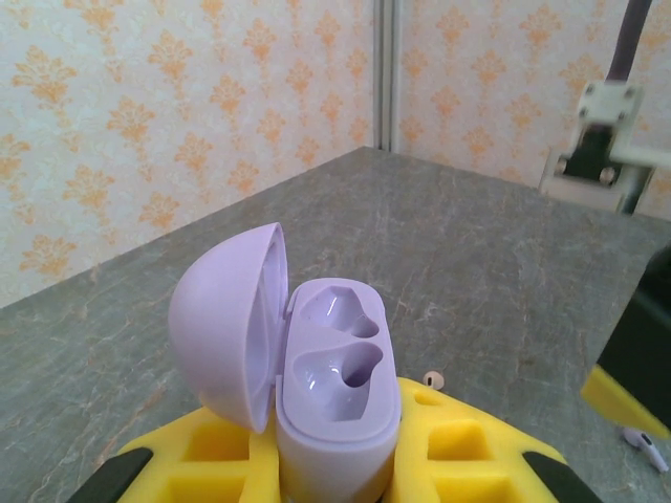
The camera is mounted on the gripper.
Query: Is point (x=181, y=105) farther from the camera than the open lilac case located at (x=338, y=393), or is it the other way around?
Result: Point (x=181, y=105)
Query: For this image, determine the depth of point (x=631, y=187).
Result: 7 inches
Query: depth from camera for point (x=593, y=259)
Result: 19 inches
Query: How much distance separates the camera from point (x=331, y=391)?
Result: 3 inches
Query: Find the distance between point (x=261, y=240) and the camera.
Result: 3 inches
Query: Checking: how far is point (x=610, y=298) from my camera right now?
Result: 17 inches
